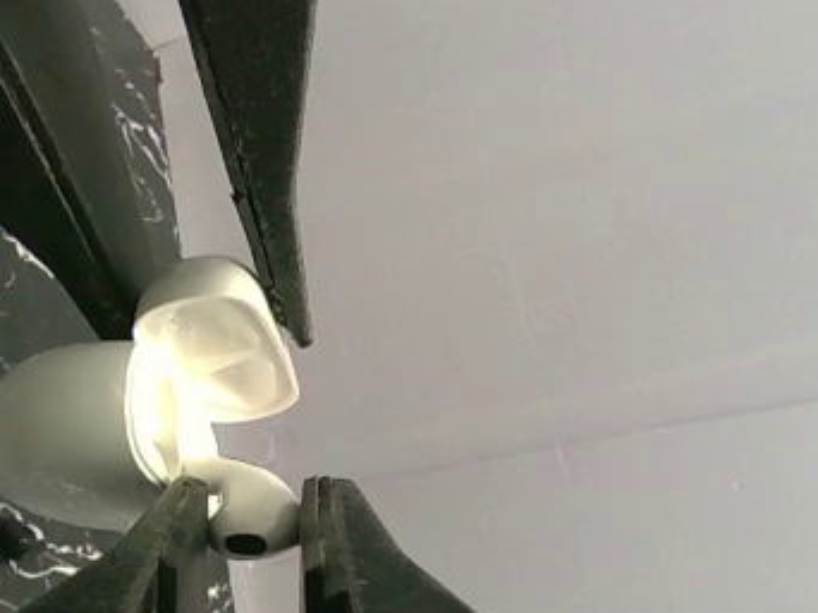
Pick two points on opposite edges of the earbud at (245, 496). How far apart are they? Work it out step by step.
Physical size: about 1.6 cm
Edges: (232, 460), (267, 556)
Size in pixels = sqrt((267 - 232)^2 + (556 - 460)^2) = 102 px
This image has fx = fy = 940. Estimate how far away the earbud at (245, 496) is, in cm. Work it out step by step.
Depth = focal length * physical size / size in pixels = 940 * 1.6 / 102 = 14.7 cm
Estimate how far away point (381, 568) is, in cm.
9.9
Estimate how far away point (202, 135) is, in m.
0.755
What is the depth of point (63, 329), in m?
0.480
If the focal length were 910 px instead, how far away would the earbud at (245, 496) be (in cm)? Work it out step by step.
Depth = focal length * physical size / size in pixels = 910 * 1.6 / 102 = 14.3 cm
